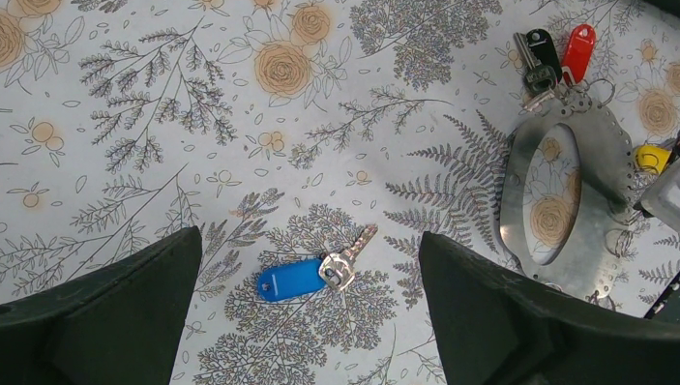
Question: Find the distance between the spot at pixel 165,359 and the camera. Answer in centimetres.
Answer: 11.6 centimetres

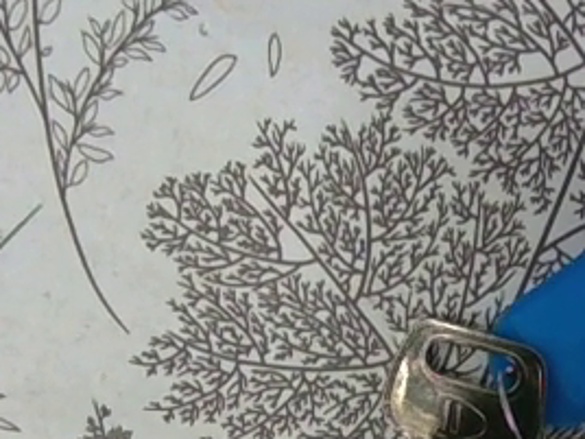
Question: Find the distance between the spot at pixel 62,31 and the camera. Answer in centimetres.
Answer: 15.4 centimetres

